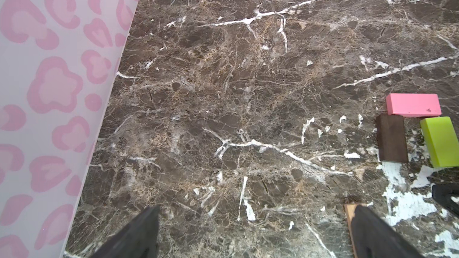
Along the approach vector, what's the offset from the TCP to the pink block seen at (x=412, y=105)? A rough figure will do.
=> approx. 19 centimeters
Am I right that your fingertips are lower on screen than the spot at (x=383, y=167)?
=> yes
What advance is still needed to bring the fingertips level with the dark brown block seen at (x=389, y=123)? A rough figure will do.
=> approx. 18 centimeters
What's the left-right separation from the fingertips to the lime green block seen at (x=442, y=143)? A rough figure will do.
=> right 24 centimeters
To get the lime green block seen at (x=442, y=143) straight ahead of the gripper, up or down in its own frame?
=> down
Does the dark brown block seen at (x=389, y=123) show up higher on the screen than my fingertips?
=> yes
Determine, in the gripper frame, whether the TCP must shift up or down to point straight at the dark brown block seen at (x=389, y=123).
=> down
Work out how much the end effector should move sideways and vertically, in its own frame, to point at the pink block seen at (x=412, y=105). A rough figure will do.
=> right 22 centimeters, down 4 centimeters
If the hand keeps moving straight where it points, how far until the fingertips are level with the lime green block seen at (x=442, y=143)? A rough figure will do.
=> approx. 15 centimeters
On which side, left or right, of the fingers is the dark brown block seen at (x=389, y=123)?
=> right
